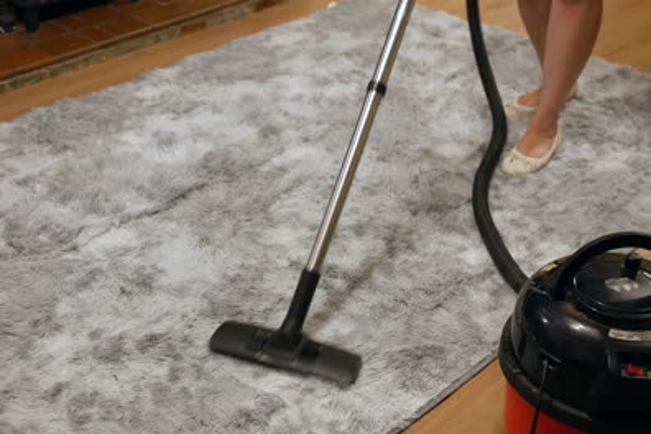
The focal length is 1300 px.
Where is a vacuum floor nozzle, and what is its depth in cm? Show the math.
Pixel: (286, 352)
Endpoints: (214, 334), (359, 370)
Span in the image = √((359 − 214)² + (370 − 334)²) = 149 px
Real span ≈ 28.5 cm
Depth = focal length × real span / span in the image = 1300 × 28.5 / 149 = 248.7 cm
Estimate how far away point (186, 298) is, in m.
2.67
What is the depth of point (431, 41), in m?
3.71
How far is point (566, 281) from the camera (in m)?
2.19
